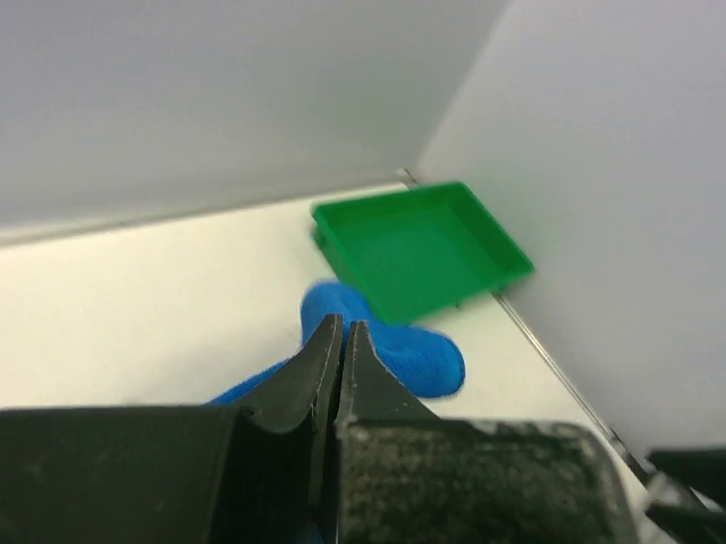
Is the gap between the camera and the spot at [177, 102] smaller than 36 centimeters? Yes or no? Answer: No
How much distance separates the camera from the spot at [499, 397]? A rough figure will do. Tell me briefly. Answer: Estimated at 70 centimeters.
How far does the spot at [680, 195] lie from the point of view of this shot? A rough figure will do. Tell me briefly. Answer: Close to 63 centimeters.
Which is closer: the spot at [393, 271], the spot at [267, 286]? Answer in a sentence. Answer: The spot at [267, 286] is nearer the lens.
